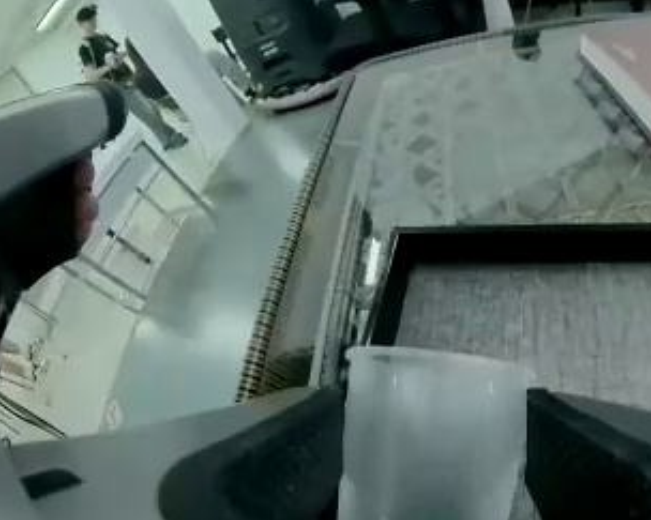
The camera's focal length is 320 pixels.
The black tray @ (596, 251) and point (598, 264) are 0.008m apart.
Of point (525, 212) and point (598, 264), the camera is closer to point (598, 264).
Point (476, 283) and point (525, 212) sit about 0.066m from each other.
The straight-line distance between point (377, 185) and point (157, 28) is 2.007m.
The scene depth at the black tray @ (596, 251) is 0.118m.
